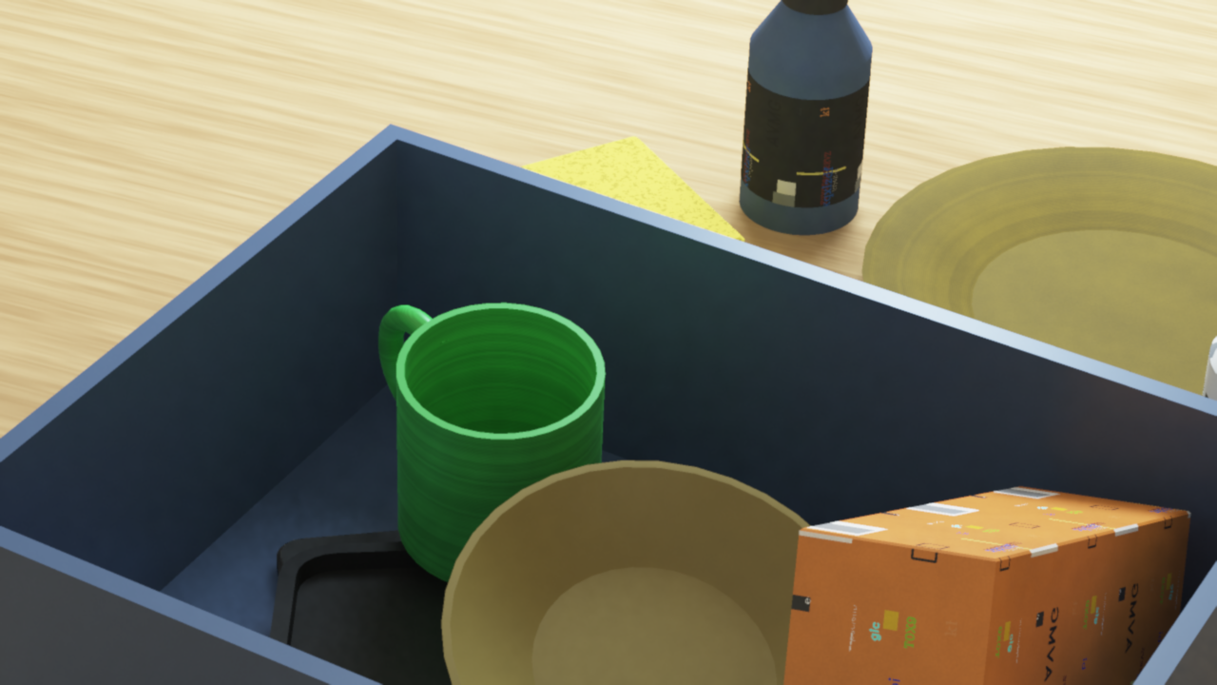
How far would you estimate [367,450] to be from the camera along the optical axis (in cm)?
134.7

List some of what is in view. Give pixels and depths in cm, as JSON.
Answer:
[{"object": "mug", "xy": [484, 393], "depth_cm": 127.3}]

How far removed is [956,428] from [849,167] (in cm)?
26.0

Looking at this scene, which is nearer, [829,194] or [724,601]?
[724,601]

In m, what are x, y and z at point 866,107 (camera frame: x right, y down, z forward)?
(0.116, -0.106, 1.479)

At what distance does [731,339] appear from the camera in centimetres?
128.7

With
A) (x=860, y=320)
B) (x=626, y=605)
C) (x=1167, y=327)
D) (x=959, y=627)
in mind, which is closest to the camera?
(x=959, y=627)

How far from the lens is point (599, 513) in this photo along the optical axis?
1171mm

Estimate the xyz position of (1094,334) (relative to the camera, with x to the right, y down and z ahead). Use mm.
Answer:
(212, -4, 1431)

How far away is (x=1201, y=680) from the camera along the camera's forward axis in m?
1.115

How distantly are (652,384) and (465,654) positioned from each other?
23.0 cm

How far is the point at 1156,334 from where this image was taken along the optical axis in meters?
1.433

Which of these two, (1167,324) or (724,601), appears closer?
(724,601)

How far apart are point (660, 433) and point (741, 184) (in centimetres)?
21.2

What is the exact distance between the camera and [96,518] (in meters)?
1.210

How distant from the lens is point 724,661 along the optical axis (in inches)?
45.37

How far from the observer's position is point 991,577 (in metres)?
1.015

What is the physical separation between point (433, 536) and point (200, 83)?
0.429 metres
